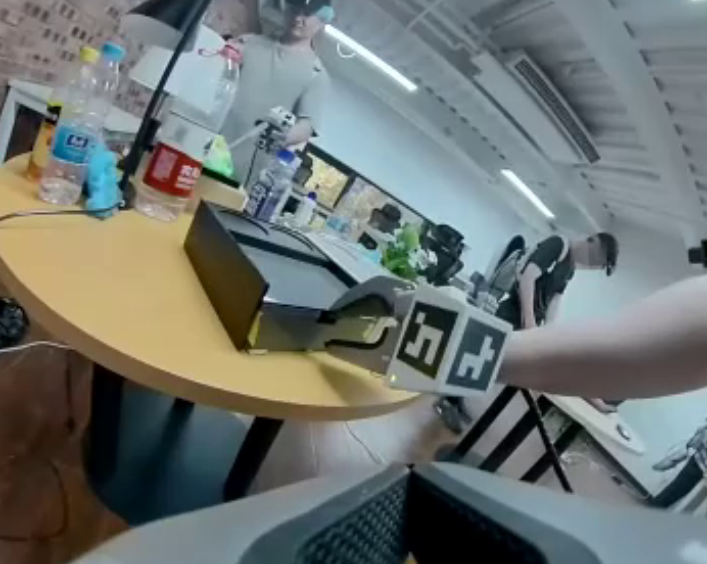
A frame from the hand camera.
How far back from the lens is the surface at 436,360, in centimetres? ~20.5 cm.
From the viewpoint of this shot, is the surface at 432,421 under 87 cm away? No.
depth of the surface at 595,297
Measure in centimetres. ~338.4 cm.
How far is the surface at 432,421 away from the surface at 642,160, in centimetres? ~323.5 cm.
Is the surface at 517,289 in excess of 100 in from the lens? No.
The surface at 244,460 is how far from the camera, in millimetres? ~772 mm.
